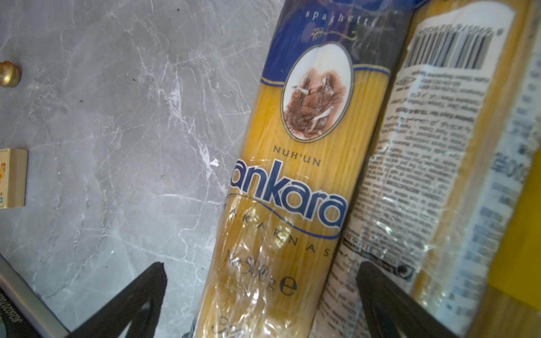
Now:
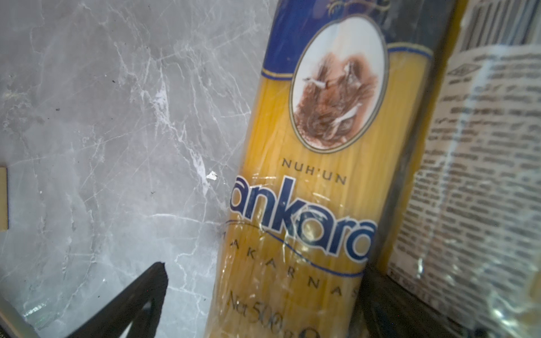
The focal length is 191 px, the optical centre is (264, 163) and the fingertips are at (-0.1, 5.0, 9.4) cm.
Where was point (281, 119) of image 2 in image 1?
[274, 116]
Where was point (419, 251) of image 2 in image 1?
[366, 215]
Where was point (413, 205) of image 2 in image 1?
[366, 181]
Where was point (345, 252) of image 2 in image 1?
[318, 218]
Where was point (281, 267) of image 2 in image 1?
[269, 229]
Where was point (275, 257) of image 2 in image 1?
[265, 221]
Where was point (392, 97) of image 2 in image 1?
[357, 102]
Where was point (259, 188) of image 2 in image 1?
[254, 168]
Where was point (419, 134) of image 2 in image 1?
[377, 129]
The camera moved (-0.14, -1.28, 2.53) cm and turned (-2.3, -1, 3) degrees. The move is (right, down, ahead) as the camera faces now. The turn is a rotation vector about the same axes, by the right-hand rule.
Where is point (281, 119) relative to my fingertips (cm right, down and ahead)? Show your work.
Same point in image 1: (274, 116)
Lens distortion: small
Corrected for the turn = (274, 116) rotated by (2.3, 1, -3) degrees = (275, 107)
Shift in y = 107 - 119 = -12 px
Pixels from centre = 107 - 163 = -56 px
Depth = (focal length × move down - pixels from centre × move ahead) / shift = (191 × (-1.28) - (-56) × 2.53) / (-12) = (-244.48 - (-141.68)) / (-12) = -102.8 / (-12) = 8.6 cm
Right of the camera ≈ 0.8 cm
Down from the camera ≈ -1.8 cm
From the fingertips = (right, down, depth) - fingertips = (0.8, -1.8, 8.6) - (-0.1, 5.0, 9.4) = (0.9, -6.8, -0.8) cm
If I closed now, would that point be between the fingertips? no
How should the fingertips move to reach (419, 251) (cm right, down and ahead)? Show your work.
Same point in image 1: (366, 215)
Lens distortion: small
Corrected for the turn = (366, 215) rotated by (2.3, 1, -3) degrees = (372, 202)
Shift in y = 202 - 251 = -49 px
Pixels from centre = 202 - 163 = 39 px
Depth = (focal length × move down - pixels from centre × move ahead) / shift = (191 × (-1.28) - 39 × 2.53) / (-49) = (-244.48 - 98.67) / (-49) = -343.15 / (-49) = 7.0 cm
Right of the camera ≈ 5.8 cm
Down from the camera ≈ 3.0 cm
From the fingertips = (right, down, depth) - fingertips = (5.8, 3.0, 7.0) - (-0.1, 5.0, 9.4) = (5.9, -2.0, -2.4) cm
If I closed now, would that point be between the fingertips? no
